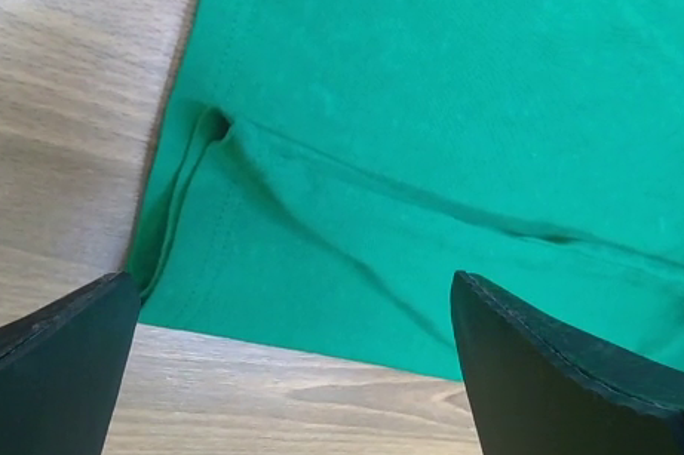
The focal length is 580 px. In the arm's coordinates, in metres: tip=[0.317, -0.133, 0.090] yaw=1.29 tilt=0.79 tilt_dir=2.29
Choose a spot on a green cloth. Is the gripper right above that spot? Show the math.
Green cloth: at (505, 71)
Spot straight below the gripper: (207, 226)
Gap right in the image: about 0.145 m
Gap up in the image: about 0.053 m
Image right, in the arm's axes = (cos(yaw), sin(yaw)) = (cos(1.29), sin(1.29)) = (0.277, 0.961)
Image up, in the arm's axes = (-sin(yaw), cos(yaw)) = (-0.961, 0.277)
Move = gap right * image right + gap up * image up = 0.145 * (0.277, 0.961) + 0.053 * (-0.961, 0.277) = (-0.011, 0.154) m
Target = tip + move = (0.317, -0.133) + (-0.011, 0.154) = (0.306, 0.021) m
Length of the move = sqrt((-0.011)^2 + 0.154^2) = 0.154 m
Lined up (within 0.02 m)? 0.154 >= 0.02, so no
